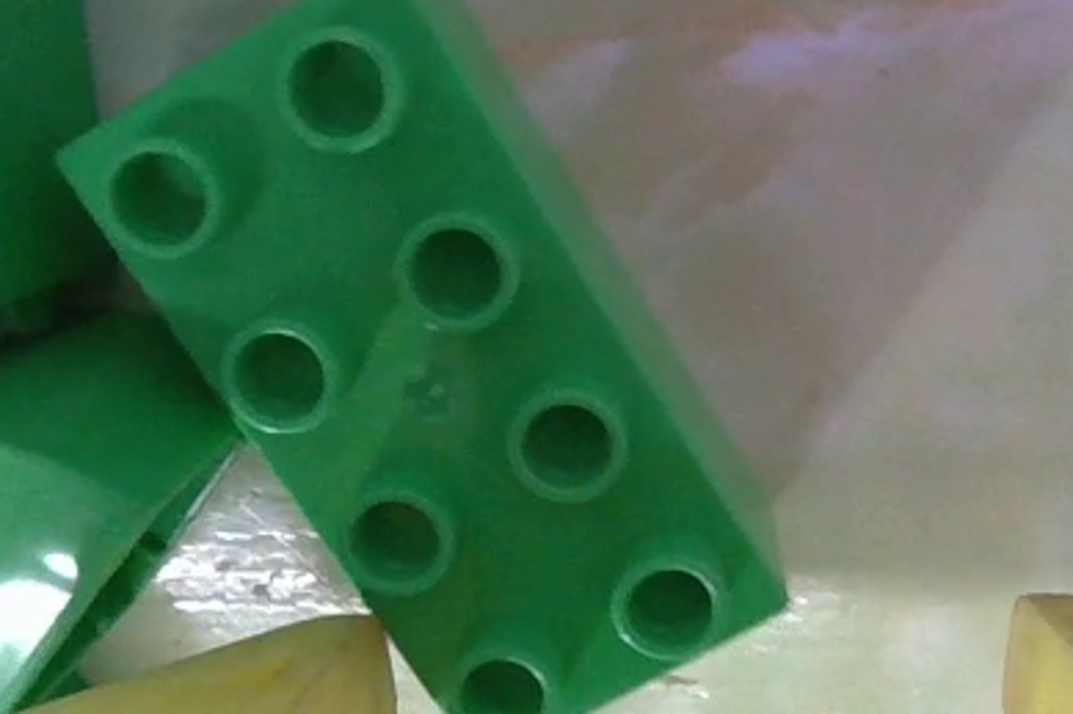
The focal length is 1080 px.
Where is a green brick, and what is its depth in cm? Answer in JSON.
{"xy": [354, 227], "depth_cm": 8.2}
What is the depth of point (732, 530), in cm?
8.9
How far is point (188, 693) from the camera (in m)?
0.075
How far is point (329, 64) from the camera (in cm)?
8.1
